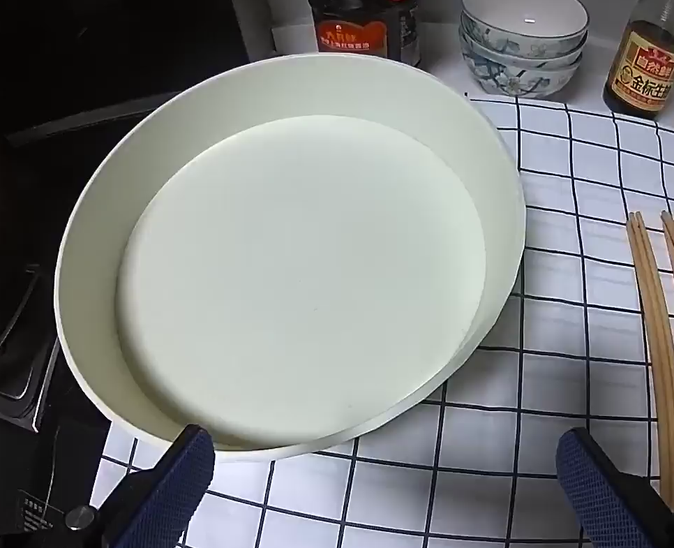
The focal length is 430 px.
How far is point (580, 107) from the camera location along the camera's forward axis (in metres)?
0.328

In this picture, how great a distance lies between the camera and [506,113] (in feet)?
1.103

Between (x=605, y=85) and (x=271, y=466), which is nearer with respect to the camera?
(x=271, y=466)

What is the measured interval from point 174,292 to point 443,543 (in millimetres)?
232

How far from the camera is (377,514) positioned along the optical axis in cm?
21.1

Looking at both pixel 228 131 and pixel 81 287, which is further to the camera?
pixel 228 131

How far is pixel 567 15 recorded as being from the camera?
291 millimetres

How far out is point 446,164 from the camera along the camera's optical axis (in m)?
0.300

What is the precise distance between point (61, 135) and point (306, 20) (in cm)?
35.5

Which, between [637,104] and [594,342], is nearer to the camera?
[594,342]

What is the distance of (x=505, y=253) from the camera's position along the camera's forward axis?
21.2 cm

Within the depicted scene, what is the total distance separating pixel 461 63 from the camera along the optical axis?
0.405 m

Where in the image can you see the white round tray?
(106, 232)

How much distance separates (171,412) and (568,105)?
40.4cm

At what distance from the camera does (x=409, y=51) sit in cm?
35.2

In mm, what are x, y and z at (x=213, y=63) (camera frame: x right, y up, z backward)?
(-135, 223, -404)

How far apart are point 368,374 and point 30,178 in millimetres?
323

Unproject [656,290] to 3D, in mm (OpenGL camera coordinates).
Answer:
(231, -8, -249)
